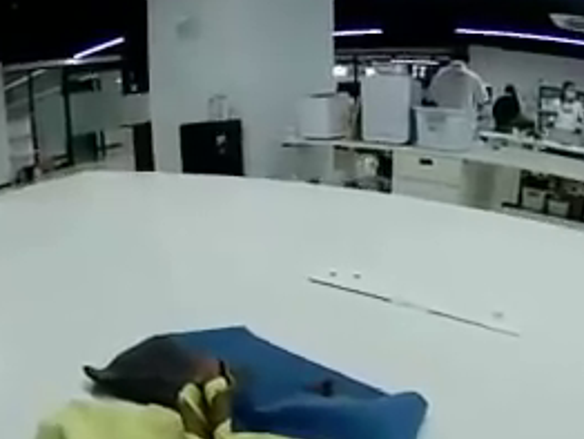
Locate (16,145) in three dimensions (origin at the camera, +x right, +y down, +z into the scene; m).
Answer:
(-3.844, -1.230, 5.840)

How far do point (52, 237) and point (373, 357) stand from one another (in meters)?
0.770

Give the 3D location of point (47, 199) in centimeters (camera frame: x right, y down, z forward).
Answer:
(-79.6, -9.8, 140.7)

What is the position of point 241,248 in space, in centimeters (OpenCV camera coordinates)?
(-8.3, 4.7, 77.7)

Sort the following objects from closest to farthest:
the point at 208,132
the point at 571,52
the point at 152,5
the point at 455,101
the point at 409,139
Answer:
1. the point at 409,139
2. the point at 208,132
3. the point at 152,5
4. the point at 455,101
5. the point at 571,52

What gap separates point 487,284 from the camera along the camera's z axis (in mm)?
618

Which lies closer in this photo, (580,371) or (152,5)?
(580,371)

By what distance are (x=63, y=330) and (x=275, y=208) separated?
63.0cm

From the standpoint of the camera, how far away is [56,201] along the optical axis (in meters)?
1.346

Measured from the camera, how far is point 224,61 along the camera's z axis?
3040mm

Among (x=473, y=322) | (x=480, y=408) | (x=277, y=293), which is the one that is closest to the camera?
(x=480, y=408)

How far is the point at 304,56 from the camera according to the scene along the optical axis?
3.391 metres

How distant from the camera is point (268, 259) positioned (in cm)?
72.5

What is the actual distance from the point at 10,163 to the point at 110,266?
632.1 centimetres

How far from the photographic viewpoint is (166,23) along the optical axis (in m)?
3.243

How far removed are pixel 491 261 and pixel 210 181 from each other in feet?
3.136

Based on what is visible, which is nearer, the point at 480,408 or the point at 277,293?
the point at 480,408

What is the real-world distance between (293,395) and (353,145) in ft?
7.964

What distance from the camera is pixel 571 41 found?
5.261 meters

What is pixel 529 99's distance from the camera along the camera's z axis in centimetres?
573.5

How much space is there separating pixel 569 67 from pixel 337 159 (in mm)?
4358

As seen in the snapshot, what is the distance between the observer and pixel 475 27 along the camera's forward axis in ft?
19.104

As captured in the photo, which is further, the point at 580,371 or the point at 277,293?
the point at 277,293
